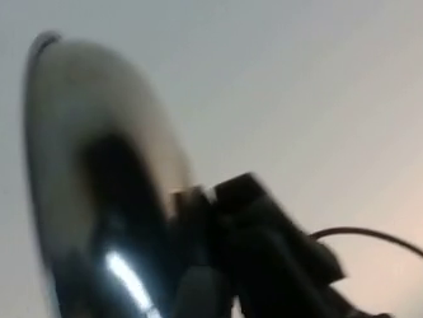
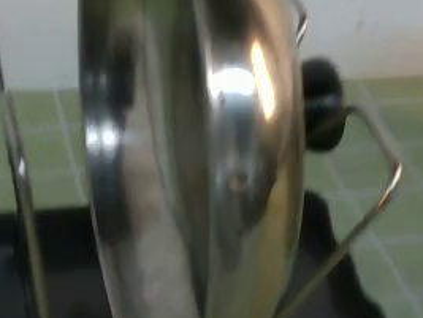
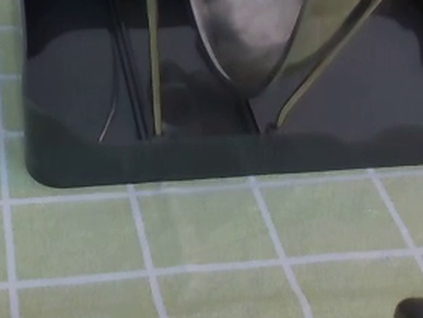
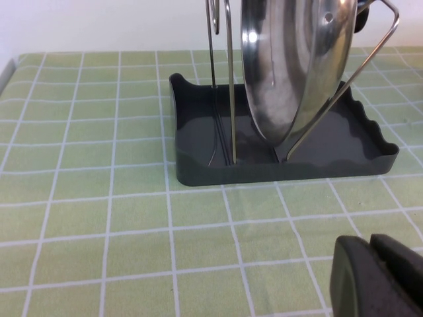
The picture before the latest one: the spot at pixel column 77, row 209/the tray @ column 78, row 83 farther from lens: tray @ column 78, row 83
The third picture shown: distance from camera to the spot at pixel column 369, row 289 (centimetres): 33.9
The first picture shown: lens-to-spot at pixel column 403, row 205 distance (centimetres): 99.5
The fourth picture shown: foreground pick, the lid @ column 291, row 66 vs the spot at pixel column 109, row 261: spot at pixel column 109, row 261
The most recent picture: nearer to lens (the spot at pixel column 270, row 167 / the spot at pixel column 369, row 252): spot at pixel column 369, row 252
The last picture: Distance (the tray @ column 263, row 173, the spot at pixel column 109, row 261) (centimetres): 15.5
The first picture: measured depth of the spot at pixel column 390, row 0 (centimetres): 78.3
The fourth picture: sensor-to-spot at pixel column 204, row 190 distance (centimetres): 36.3
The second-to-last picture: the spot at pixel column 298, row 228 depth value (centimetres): 35.9
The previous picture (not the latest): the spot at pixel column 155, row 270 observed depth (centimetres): 33.4
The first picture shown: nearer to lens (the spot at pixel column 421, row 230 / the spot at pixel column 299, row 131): spot at pixel column 299, row 131
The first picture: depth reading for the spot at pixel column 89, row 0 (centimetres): 62.3
